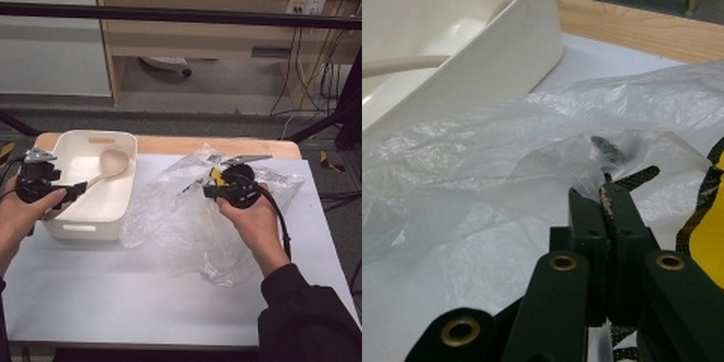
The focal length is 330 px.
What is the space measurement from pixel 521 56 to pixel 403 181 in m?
0.14

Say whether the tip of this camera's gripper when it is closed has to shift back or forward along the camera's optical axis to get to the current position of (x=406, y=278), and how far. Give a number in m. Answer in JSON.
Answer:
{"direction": "forward", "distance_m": 0.141}

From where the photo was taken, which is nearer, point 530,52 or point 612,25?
point 530,52

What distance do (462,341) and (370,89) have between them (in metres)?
0.41

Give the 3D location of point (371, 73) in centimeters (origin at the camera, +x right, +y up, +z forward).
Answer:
(-15.3, 9.7, 30.2)

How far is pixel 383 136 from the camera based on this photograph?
0.724 feet

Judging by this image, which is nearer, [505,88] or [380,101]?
[505,88]

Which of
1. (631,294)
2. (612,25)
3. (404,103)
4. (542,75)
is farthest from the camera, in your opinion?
(612,25)

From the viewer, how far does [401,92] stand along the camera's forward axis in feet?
1.26

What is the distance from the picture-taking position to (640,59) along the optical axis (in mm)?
319

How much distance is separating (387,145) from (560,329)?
0.21 metres

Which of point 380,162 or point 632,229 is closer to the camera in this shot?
point 632,229

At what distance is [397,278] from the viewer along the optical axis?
0.834 feet

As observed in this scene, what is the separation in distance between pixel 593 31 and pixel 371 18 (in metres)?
0.25

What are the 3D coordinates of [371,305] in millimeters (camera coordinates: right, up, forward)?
(-125, -92, 248)

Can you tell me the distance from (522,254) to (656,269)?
178mm

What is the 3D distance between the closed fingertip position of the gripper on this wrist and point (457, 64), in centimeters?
17.1

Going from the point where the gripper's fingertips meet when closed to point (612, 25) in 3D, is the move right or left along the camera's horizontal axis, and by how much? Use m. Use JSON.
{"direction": "right", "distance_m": 0.070}

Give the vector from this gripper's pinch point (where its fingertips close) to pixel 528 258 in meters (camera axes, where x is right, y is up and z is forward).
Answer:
(-0.026, -0.048, 0.121)

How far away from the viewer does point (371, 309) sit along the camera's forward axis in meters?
0.25

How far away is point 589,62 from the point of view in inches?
13.22

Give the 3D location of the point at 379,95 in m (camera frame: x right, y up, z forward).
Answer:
(-0.189, 0.099, 0.390)

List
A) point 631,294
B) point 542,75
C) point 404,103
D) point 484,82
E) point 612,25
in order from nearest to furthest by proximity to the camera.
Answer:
point 631,294 → point 404,103 → point 484,82 → point 542,75 → point 612,25

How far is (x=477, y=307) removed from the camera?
225 mm

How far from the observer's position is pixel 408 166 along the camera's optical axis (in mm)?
230

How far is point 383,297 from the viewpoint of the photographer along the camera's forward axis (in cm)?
24.9

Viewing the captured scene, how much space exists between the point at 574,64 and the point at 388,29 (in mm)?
219
